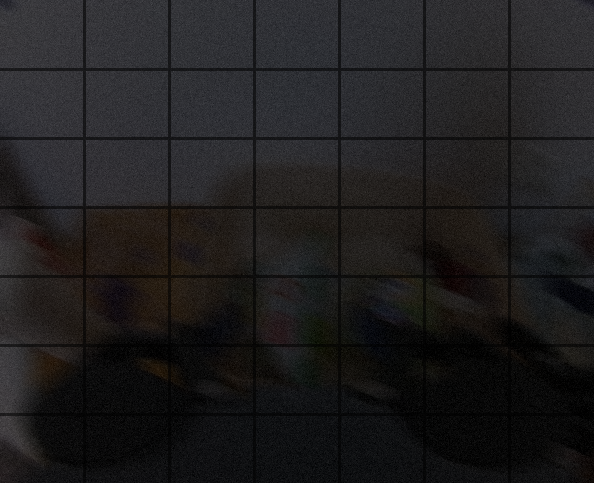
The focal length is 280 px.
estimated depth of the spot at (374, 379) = 0.065 m
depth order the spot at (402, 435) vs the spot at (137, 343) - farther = the spot at (137, 343)
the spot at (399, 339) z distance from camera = 0.088 m
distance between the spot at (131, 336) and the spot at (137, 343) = 0.005 m
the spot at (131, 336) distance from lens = 0.081 m
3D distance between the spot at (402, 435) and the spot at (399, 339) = 0.048 m
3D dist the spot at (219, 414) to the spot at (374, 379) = 0.040 m
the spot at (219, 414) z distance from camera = 0.051 m
